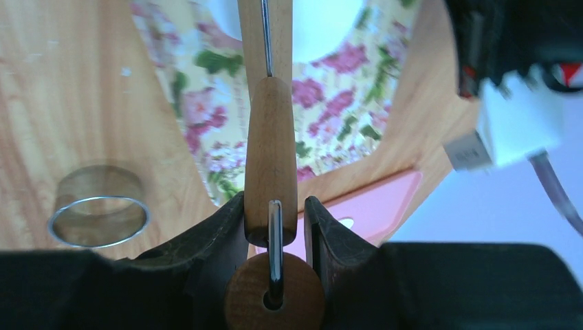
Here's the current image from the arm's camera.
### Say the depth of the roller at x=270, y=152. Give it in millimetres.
Close to 138 millimetres.

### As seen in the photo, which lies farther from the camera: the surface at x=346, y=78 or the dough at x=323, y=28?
The surface at x=346, y=78 lies farther out.

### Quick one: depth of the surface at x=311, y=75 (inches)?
I'd estimate 10.4 inches.

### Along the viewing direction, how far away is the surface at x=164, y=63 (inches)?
I'd estimate 8.2 inches.

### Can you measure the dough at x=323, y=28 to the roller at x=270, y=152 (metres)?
Just about 0.142 metres.

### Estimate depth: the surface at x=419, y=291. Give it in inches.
It's roughly 1.2 inches from the lens.

